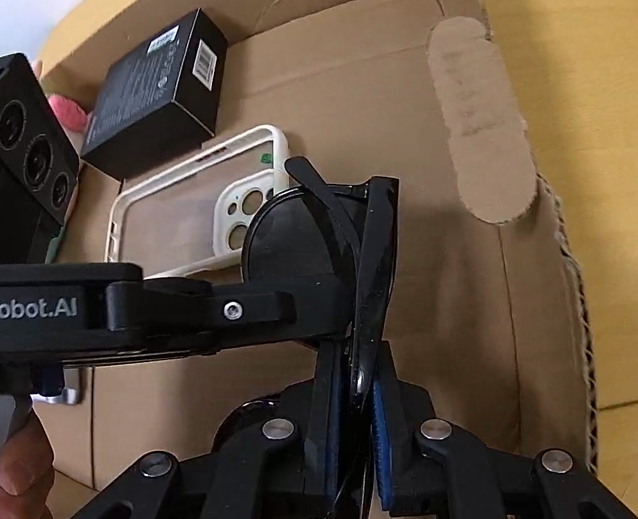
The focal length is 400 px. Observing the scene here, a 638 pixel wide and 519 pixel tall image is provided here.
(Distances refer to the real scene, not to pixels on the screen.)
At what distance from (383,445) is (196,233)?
18.3 cm

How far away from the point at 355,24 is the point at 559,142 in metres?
0.153

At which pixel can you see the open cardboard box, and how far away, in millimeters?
(481,318), 152 millimeters

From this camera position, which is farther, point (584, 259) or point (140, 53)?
point (140, 53)

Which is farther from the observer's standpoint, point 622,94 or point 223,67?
point 223,67

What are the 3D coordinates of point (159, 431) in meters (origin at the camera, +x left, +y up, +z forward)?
(0.095, -0.101, 0.204)

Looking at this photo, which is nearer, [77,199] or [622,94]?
[622,94]

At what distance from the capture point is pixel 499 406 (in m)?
0.138

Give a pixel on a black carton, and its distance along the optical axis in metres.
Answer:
(159,93), 0.216 metres

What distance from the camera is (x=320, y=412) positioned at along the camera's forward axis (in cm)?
8.2

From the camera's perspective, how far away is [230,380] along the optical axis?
19.2cm

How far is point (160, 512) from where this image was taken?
0.054 m

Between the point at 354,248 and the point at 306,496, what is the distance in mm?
76

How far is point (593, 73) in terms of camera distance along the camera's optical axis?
0.507 feet

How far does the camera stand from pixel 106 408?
0.229m

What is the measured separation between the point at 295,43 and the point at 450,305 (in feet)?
0.661

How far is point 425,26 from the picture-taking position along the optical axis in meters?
0.205

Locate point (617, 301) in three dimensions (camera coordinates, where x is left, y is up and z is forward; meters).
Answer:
(-0.123, -0.019, 0.129)

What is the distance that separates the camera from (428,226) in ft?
0.567
